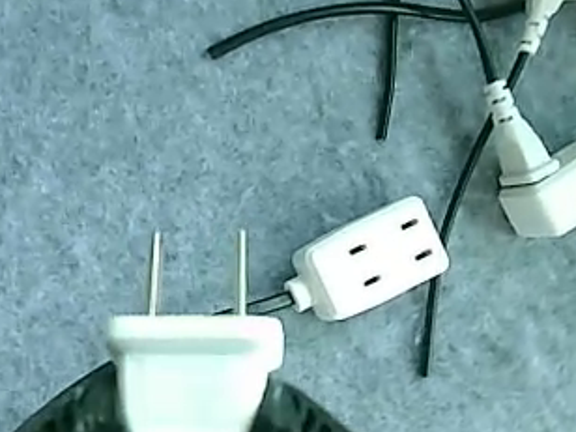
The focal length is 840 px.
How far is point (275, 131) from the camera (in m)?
0.305
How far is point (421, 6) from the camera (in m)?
0.315
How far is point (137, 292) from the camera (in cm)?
29.0
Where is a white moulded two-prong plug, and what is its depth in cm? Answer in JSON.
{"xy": [193, 350], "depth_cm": 12.1}
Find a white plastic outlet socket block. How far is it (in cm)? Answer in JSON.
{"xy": [369, 260], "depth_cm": 28.7}
